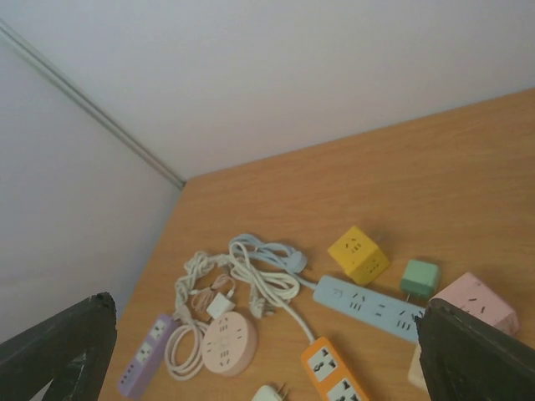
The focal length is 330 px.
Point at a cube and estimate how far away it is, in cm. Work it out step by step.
Pixel: (420, 279)
Edge pixels: (415, 295), (425, 263)
Size in pixels = √((425 − 415)² + (295 − 263)²) = 34 px
Actual size ≈ 4.5 cm
Depth = focal length × actual size / size in pixels = 330 × 4.5 / 34 = 43.7 cm
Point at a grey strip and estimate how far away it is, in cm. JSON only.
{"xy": [15, 41], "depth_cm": 75.3}
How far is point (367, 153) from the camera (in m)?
0.664
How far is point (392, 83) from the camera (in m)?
0.604
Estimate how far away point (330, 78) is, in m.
0.630
